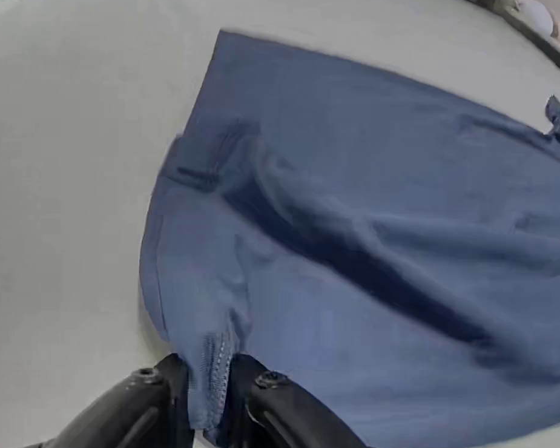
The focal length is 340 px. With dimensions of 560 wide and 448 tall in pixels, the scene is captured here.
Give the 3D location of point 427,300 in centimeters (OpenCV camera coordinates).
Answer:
(8.0, 4.0, 17.3)

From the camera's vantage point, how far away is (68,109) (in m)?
0.199

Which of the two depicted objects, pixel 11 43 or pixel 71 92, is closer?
pixel 71 92

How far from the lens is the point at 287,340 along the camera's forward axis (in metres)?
0.146

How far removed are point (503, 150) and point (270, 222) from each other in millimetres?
251

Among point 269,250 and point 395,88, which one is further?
point 395,88

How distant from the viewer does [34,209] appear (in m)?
0.154

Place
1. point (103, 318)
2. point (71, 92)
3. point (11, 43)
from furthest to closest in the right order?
point (11, 43)
point (71, 92)
point (103, 318)

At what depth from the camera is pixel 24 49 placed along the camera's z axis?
0.796 ft

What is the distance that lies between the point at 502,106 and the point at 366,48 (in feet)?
0.634

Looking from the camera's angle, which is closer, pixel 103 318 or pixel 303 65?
pixel 103 318

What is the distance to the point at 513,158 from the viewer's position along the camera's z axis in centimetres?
27.9

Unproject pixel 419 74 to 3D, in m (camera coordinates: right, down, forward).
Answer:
(0.164, -0.166, 0.354)

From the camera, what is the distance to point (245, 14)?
367 millimetres

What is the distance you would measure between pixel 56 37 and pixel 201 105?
0.205 m

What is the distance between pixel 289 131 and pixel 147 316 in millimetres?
149

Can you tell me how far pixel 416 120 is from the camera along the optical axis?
0.274m

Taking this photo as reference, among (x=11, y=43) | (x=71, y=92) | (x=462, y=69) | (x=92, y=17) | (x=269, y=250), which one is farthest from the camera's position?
(x=462, y=69)

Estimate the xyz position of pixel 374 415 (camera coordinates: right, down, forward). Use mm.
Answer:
(46, 86, 139)

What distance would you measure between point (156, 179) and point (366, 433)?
166mm

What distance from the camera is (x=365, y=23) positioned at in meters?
0.439

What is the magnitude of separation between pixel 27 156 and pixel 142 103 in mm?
89

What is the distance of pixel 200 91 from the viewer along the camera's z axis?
0.238 metres
